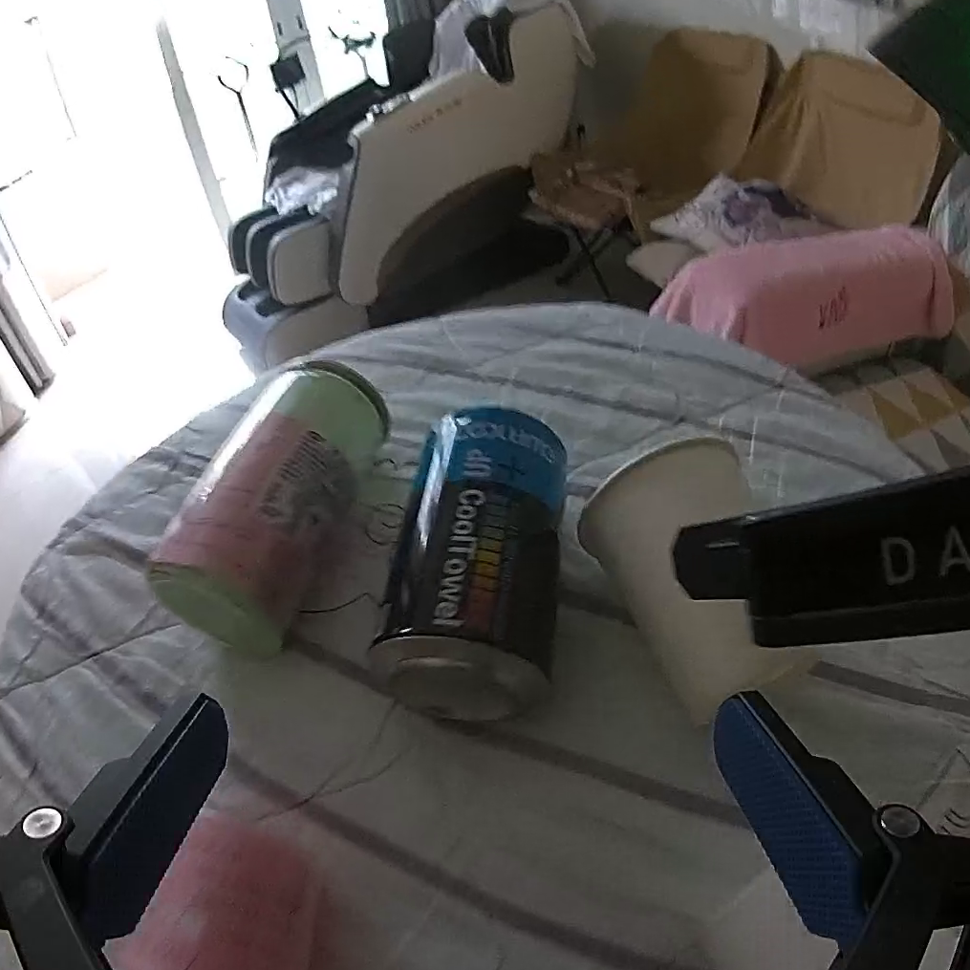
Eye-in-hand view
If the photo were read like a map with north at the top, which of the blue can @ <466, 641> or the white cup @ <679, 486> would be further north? the white cup
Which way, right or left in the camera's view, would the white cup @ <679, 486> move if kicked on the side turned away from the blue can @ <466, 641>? left
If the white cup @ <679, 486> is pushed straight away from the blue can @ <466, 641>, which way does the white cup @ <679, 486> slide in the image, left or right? right
